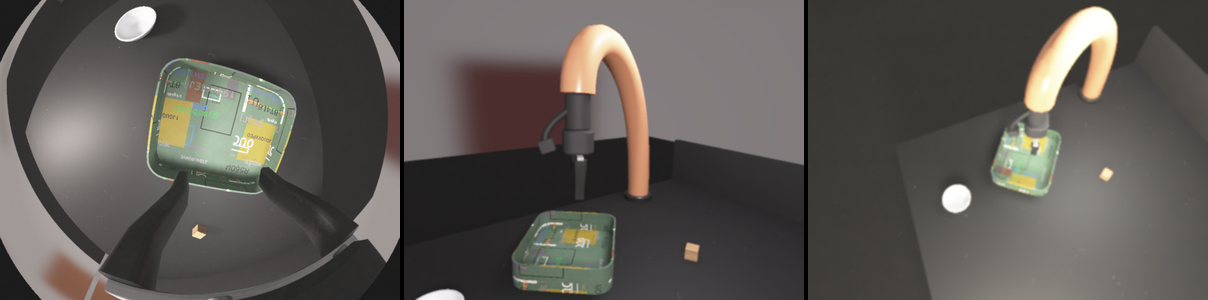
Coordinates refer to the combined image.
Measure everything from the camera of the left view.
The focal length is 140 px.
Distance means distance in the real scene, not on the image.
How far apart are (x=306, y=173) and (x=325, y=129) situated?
132.9cm

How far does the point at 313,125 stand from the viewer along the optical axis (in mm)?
233

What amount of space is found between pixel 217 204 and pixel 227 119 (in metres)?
0.189

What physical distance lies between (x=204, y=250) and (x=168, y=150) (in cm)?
34.8

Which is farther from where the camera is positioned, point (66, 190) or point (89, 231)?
point (89, 231)

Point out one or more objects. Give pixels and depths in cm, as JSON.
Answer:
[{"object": "cube", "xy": [199, 231], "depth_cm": 29.2}, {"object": "tray", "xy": [217, 126], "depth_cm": 23.5}, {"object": "bowl", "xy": [136, 23], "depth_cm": 16.5}]

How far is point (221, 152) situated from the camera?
250 mm

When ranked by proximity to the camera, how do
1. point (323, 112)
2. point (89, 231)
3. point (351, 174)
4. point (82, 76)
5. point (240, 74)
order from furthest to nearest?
1. point (351, 174)
2. point (323, 112)
3. point (89, 231)
4. point (82, 76)
5. point (240, 74)

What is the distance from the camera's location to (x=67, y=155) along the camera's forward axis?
0.843 feet

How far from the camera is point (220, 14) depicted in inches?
6.53

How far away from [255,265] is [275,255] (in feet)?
0.320

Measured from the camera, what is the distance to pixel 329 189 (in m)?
1.264

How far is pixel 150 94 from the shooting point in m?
0.219

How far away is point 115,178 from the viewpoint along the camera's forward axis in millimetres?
274

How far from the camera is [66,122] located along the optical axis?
22.8cm

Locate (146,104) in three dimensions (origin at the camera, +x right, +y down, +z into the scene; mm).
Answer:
(-99, -82, 224)

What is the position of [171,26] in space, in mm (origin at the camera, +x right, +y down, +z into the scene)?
(-54, -230, 176)

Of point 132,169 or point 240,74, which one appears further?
point 132,169
